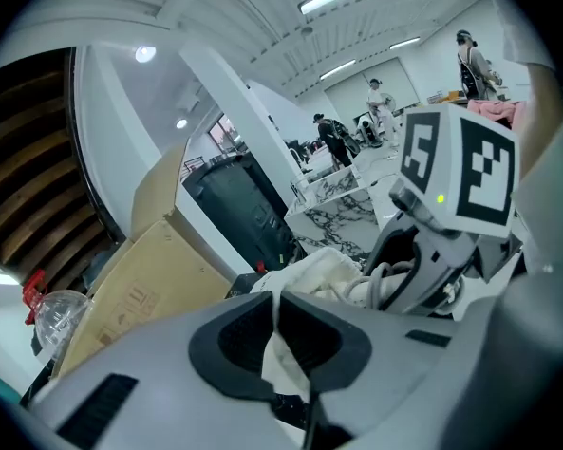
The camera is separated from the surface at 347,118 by 152.5 inches.
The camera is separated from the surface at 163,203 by 12.6 inches.
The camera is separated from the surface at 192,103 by 148.4 inches.
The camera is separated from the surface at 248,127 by 40.5 inches.
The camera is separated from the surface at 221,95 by 35.4 inches.
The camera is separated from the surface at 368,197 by 23.4 inches.
